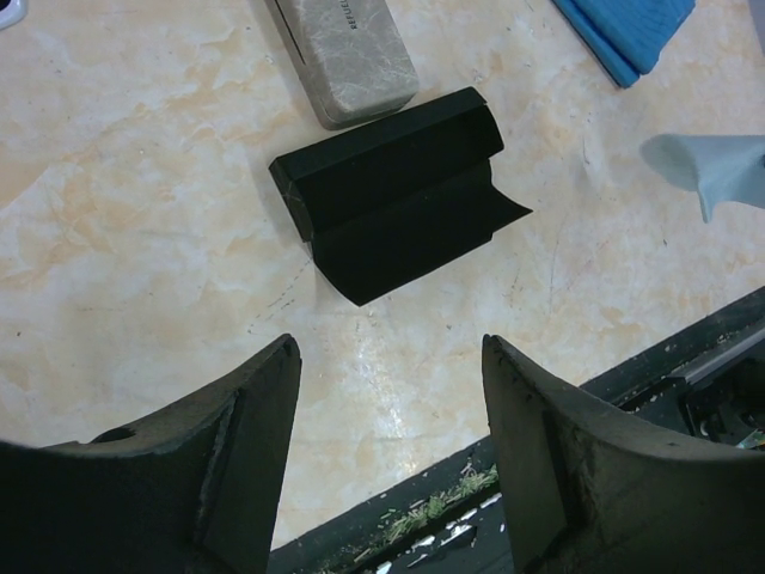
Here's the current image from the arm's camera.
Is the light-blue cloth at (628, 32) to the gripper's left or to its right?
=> right
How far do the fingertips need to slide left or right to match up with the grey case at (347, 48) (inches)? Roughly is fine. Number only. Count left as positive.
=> +1
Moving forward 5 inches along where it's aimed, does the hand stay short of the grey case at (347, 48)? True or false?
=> true
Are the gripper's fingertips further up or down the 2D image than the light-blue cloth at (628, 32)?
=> down
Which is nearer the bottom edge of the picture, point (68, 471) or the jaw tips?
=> point (68, 471)
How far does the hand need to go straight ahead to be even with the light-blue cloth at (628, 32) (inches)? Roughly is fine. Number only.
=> 14
